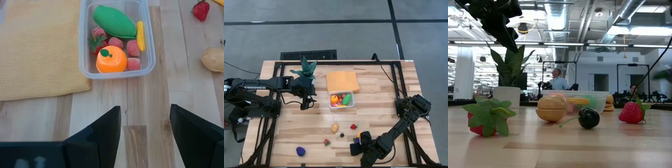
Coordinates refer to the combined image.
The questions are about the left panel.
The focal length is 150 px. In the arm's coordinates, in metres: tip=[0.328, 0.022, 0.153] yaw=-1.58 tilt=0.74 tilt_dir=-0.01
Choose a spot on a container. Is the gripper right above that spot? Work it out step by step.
Container: at (83, 70)
Where the gripper would land: (136, 132)
Error right in the image ≈ -0.083 m
Error up in the image ≈ 0.087 m
Image right, in the arm's axes = (cos(yaw), sin(yaw)) = (cos(-1.58), sin(-1.58)) = (-0.009, -1.000)
Image up, in the arm's axes = (-sin(yaw), cos(yaw)) = (1.000, -0.009)
Move = error right × image right + error up × image up = -0.083 × (-0.009, -1.000) + 0.087 × (1.000, -0.009) = (0.088, 0.082) m
Goal = tip + move = (0.328, 0.022) + (0.088, 0.082) = (0.416, 0.104) m
Distance to move = √(0.088² + 0.082²) = 0.120 m
Lined up (within 0.02 m)? 0.120 ≥ 0.02, so no
